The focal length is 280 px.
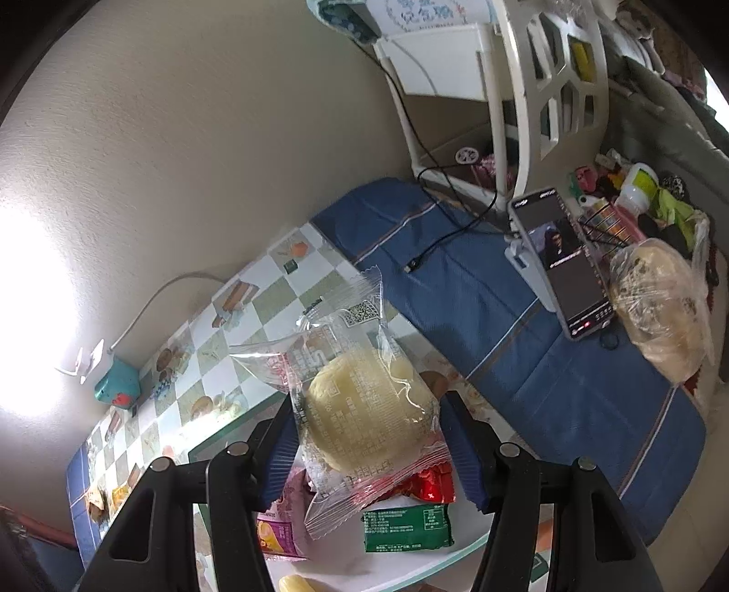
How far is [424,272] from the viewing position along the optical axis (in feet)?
1.14

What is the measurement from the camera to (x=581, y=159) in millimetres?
338

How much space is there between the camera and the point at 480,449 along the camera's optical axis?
7.3 centimetres

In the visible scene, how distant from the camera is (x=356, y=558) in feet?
0.63

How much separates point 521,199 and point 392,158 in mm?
343

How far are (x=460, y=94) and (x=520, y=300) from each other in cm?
30.0

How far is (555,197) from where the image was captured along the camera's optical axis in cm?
23.7

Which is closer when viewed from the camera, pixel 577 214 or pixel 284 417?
pixel 284 417

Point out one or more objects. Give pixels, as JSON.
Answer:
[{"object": "clear-wrapped pastry", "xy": [365, 410]}]

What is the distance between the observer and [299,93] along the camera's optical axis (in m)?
0.33

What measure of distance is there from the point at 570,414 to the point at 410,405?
0.695ft

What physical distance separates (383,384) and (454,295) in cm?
23.6

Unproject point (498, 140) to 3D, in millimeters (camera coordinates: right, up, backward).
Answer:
(175, 246, -294)

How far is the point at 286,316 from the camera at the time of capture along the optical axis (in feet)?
1.23

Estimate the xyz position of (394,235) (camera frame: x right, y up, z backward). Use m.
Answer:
(0.037, 0.126, -0.398)

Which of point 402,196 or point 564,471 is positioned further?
point 402,196

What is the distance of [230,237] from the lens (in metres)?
0.42

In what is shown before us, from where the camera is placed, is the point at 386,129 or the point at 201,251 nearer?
the point at 201,251
